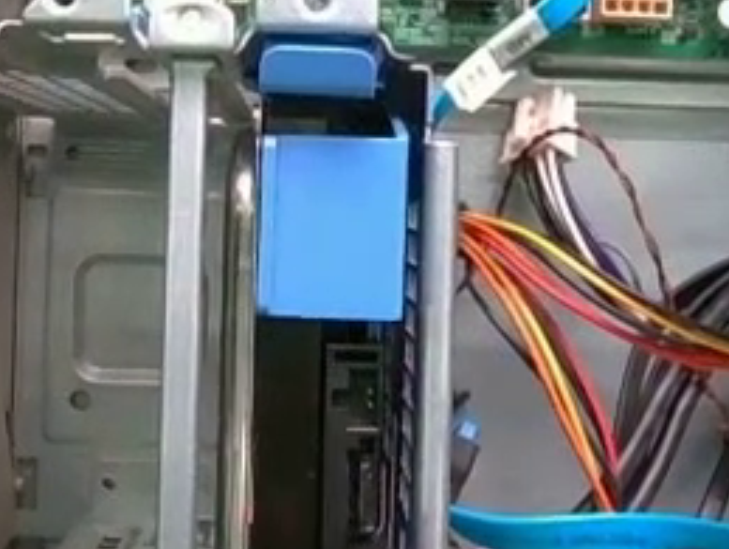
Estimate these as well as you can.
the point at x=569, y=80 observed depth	30.9cm
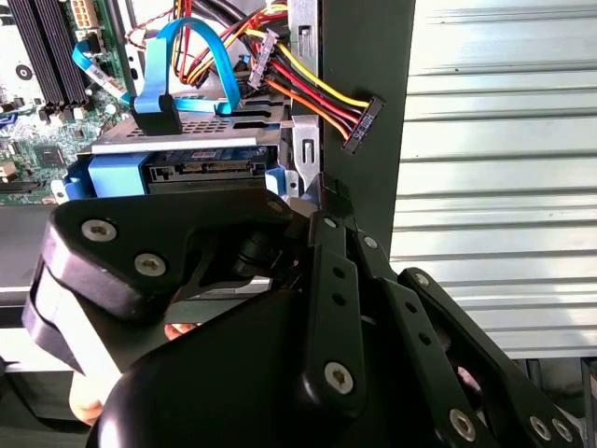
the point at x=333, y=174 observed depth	17.5cm
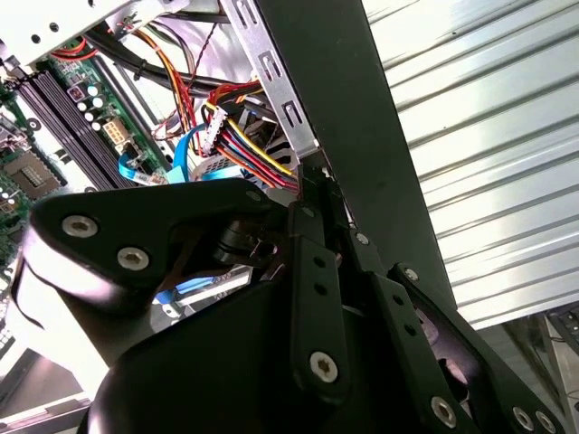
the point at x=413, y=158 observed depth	35.4cm
